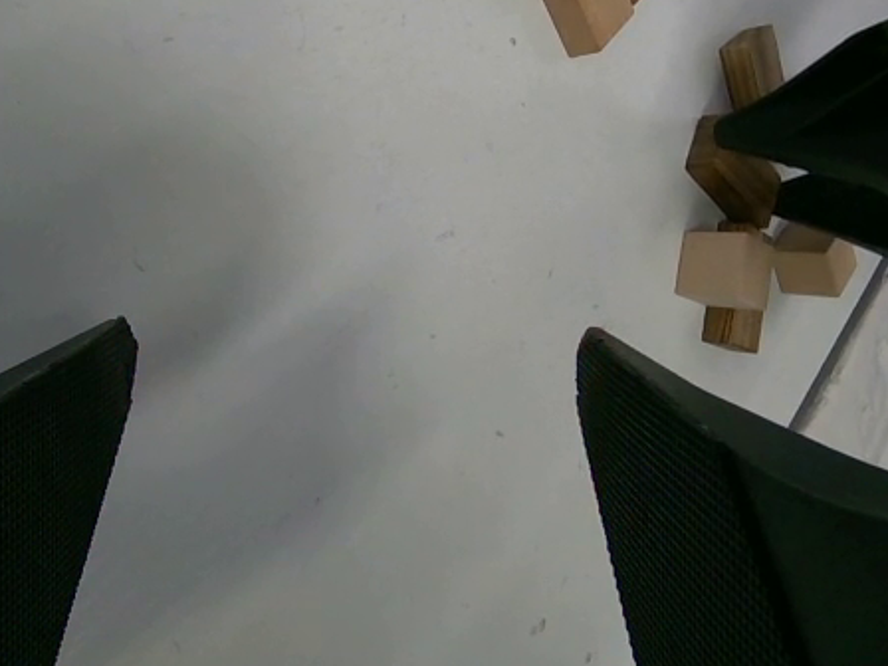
From the camera's view, which side of the tan block @ [726, 264] should I push, right or left, to slide it away from the brown wood block @ [589, 6]?
=> Left
If a robot used the brown wood block @ [589, 6]'s position as its estimate of where the tan block @ [726, 264] is, which way would that estimate be off in the image, left or right?
=> Left
In pixel coordinates with the origin at the top-left and y increasing downward, which has the smaller y value: the brown wood block @ [589, 6] or the tan block @ [726, 264]?
=> The brown wood block
